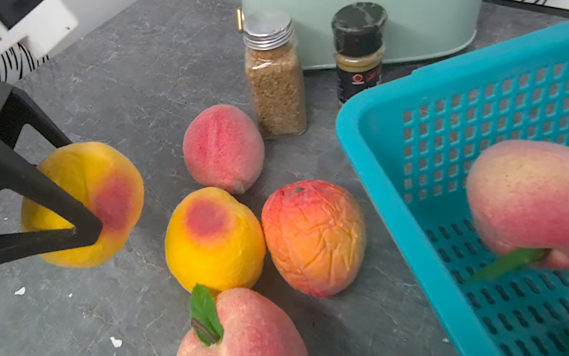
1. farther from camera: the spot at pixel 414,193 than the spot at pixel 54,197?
Yep.
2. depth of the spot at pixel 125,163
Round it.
23cm.
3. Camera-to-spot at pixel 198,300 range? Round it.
25cm.
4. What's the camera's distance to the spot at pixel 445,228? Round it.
33cm.
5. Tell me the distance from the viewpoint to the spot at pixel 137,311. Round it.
30cm.
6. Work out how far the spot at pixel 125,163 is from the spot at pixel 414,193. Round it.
22cm.
